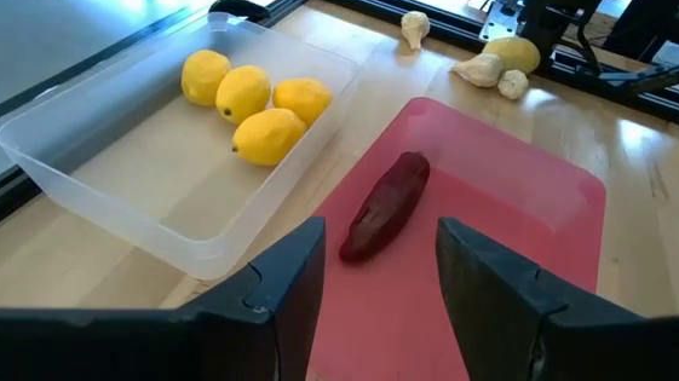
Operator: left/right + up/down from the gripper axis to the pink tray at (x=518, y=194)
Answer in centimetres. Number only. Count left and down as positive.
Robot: [-15.6, 9.9]
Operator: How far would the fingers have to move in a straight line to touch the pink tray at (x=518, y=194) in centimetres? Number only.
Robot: 31.2
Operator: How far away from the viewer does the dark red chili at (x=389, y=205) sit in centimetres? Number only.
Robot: 32.5
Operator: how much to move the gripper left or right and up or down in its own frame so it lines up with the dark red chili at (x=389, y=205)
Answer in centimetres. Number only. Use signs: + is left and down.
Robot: [-2.5, 8.5]
